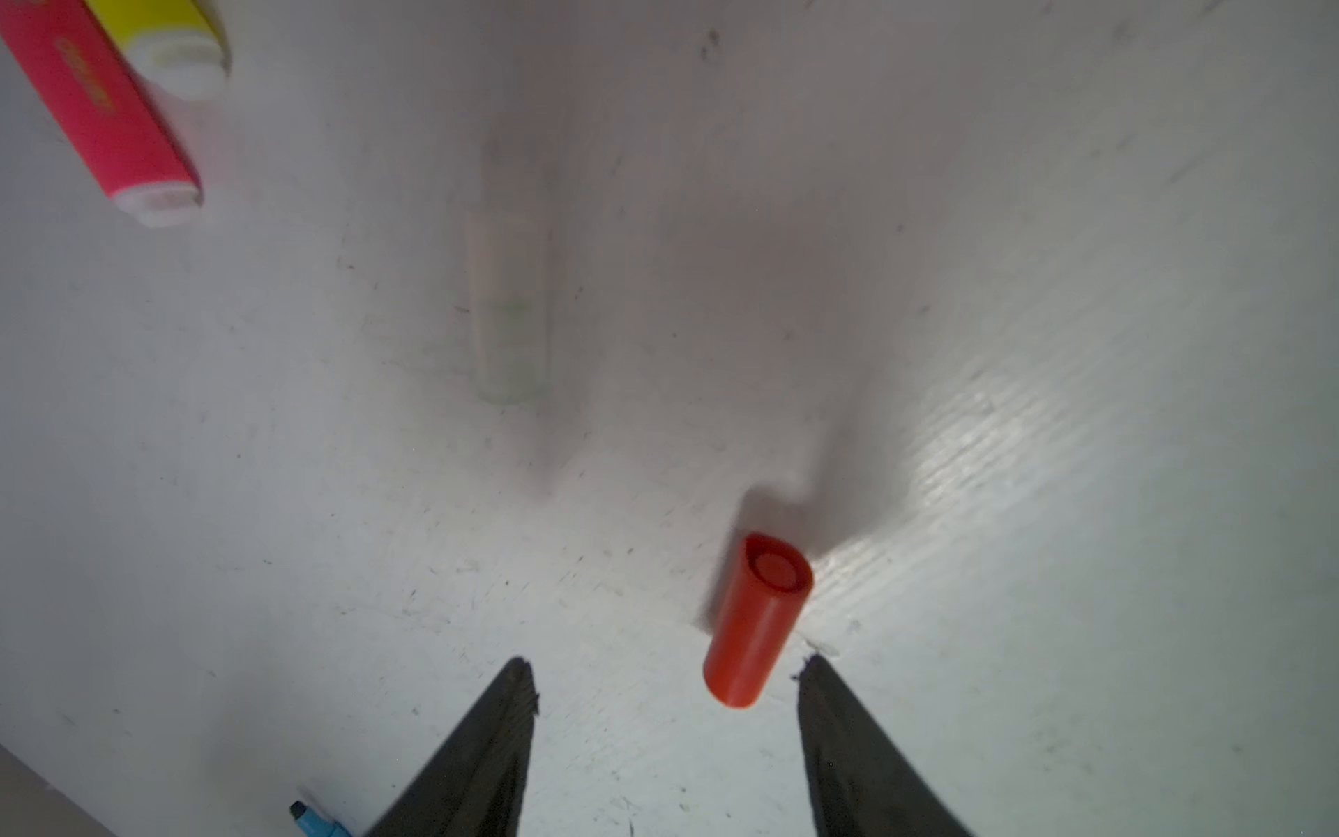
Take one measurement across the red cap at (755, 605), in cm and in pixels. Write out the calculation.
True size ≈ 4.2 cm
Edge pixels: (711, 693), (787, 543)
Size in pixels = √((787 - 711)² + (693 - 543)²) = 168 px
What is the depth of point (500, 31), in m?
0.084
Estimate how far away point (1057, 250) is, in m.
0.073
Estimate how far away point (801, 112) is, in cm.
7.6
